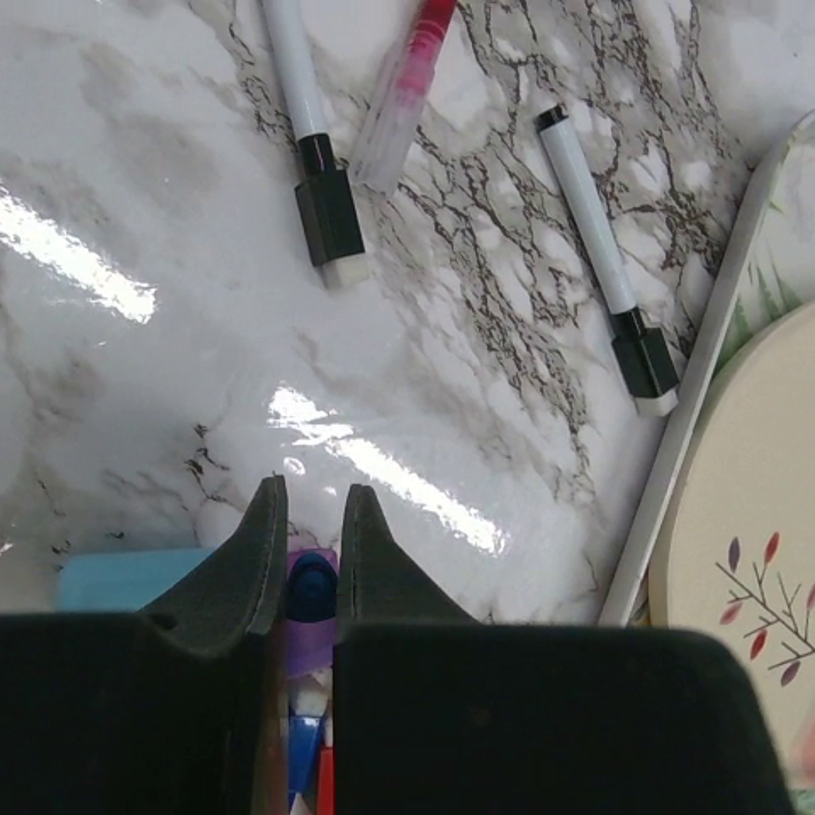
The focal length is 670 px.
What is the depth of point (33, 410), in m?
0.16
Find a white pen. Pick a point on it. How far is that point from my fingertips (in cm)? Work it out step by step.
Where the fingertips would meet: at (325, 499), depth: about 14.9 cm
White pen: at (642, 352), depth: about 22.8 cm
Ahead = object depth - fingertip depth = 22.8 - 14.9 = 7.9 cm
Right of the fingertips: about 10.6 cm
Down from the fingertips: about -4.1 cm
Distance = sqrt(ahead^2 + right^2 + down^2) = sqrt(7.9^2 + 10.6^2 + (-4.1)^2) = 13.8 cm
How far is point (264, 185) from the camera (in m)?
0.18
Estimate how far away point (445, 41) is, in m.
0.20
